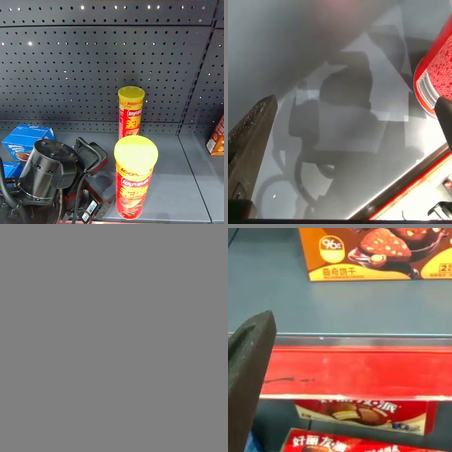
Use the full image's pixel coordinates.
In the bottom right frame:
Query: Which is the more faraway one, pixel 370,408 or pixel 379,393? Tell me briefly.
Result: Pixel 370,408 is further away.
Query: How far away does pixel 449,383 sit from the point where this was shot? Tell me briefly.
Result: Depth: 9.4 inches.
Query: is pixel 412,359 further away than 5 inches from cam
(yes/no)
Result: Yes.
